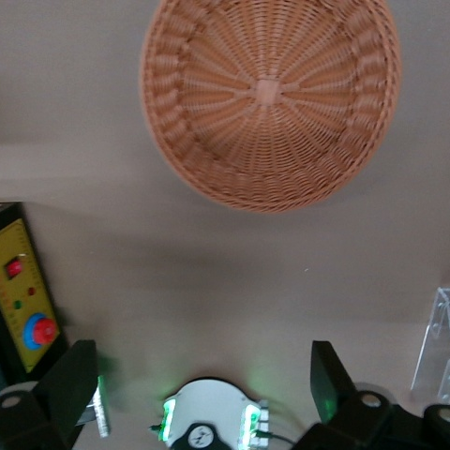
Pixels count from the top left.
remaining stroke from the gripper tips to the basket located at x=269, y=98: 328 millimeters.
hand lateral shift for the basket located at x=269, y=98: Right: 59 millimeters.
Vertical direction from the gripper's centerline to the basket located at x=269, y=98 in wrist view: Up.
